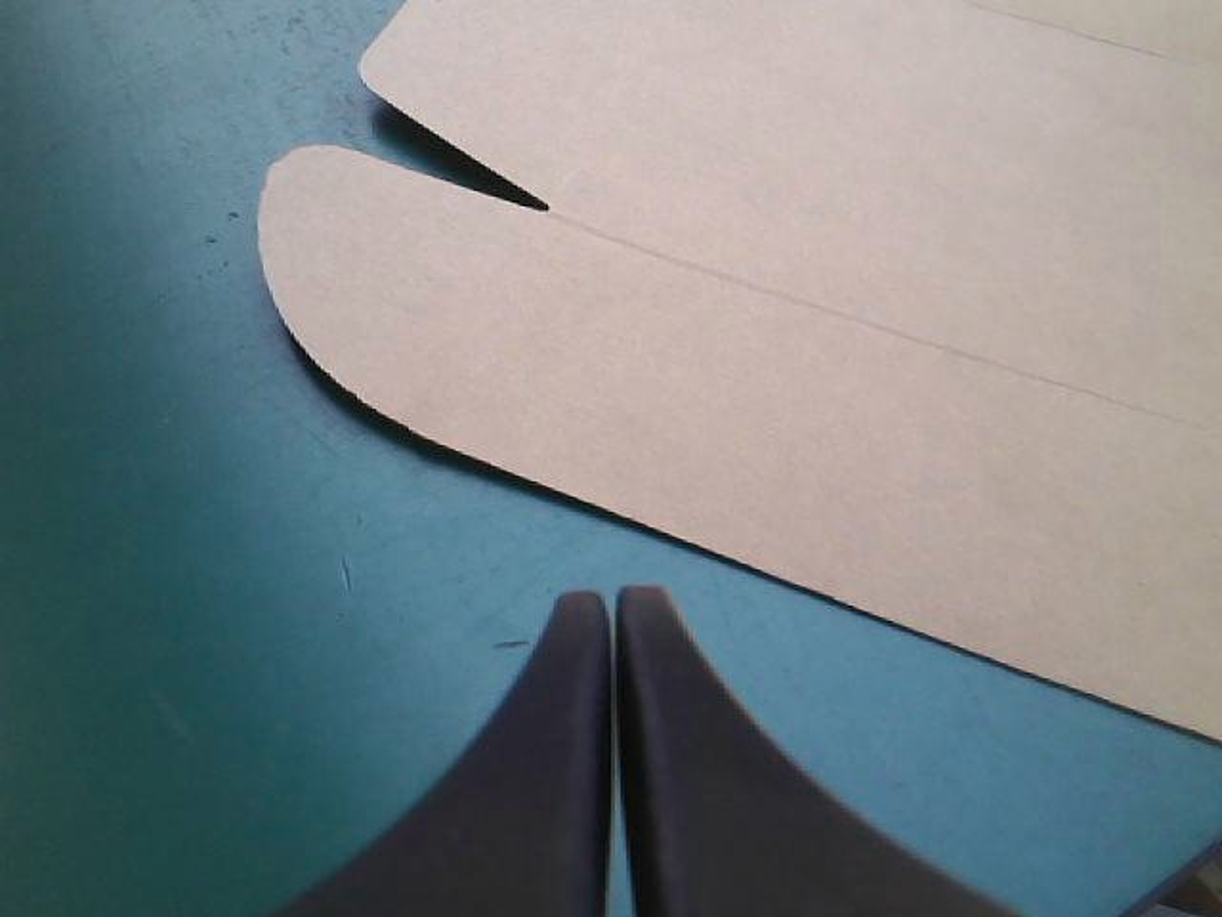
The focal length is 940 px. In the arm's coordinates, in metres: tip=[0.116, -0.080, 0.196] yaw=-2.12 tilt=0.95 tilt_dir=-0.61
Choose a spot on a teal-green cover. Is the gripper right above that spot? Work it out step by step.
Teal-green cover: at (155, 574)
Going straight down, the gripper lands at: (578, 849)
Offset right in the picture ≈ -0.117 m
Offset up in the picture ≈ 0.072 m
Picture right, in the arm's axes = (cos(yaw), sin(yaw)) = (cos(-2.12), sin(-2.12)) = (-0.522, -0.853)
Picture up, in the arm's axes = (-sin(yaw), cos(yaw)) = (0.853, -0.522)
Move = offset right × picture right + offset up × picture up = -0.117 × (-0.522, -0.853) + 0.072 × (0.853, -0.522) = (0.122, 0.062) m
Target = tip + move = (0.116, -0.080) + (0.122, 0.062) = (0.238, -0.018) m
Length of the move = √(0.122² + 0.062²) = 0.137 m
Lined up (within 0.02 m)? 0.137 ≥ 0.02, so no
